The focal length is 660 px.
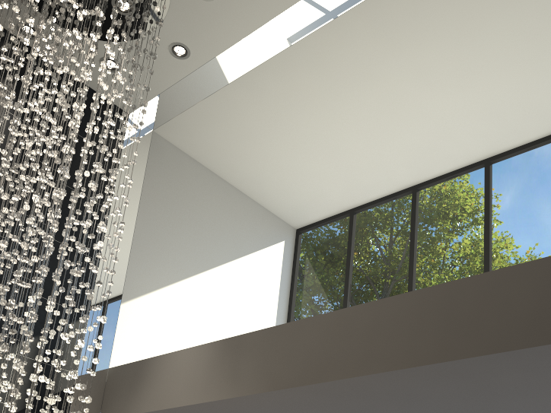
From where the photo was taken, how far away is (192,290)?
23.2 feet

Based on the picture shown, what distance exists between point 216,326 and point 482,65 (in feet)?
11.9

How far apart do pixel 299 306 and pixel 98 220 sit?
273cm

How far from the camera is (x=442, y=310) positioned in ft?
12.4

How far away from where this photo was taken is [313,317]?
14.6 ft

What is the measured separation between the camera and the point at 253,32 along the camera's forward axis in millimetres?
6135

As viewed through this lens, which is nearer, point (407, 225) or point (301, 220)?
point (407, 225)

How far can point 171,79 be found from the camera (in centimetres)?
672

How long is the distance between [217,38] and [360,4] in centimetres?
127

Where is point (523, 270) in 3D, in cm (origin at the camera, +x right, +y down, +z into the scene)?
(134, 33, 354)

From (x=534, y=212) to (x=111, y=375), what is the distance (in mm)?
4286

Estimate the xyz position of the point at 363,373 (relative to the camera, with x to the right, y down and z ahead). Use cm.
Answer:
(54, 100, 394)

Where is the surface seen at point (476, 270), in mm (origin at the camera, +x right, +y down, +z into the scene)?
(1995, 612, 6542)

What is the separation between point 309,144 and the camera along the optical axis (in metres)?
7.28

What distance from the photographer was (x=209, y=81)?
6677 millimetres

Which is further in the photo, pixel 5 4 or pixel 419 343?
pixel 5 4

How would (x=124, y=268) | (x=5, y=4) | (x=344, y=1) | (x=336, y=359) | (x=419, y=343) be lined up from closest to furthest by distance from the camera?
1. (x=419, y=343)
2. (x=336, y=359)
3. (x=5, y=4)
4. (x=344, y=1)
5. (x=124, y=268)

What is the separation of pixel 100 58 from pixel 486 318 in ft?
14.8

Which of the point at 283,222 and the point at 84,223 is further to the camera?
the point at 283,222

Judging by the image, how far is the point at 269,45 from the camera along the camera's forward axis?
245 inches

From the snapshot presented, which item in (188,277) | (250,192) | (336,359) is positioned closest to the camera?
(336,359)

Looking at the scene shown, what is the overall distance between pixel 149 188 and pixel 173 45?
145 centimetres

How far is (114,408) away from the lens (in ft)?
18.5
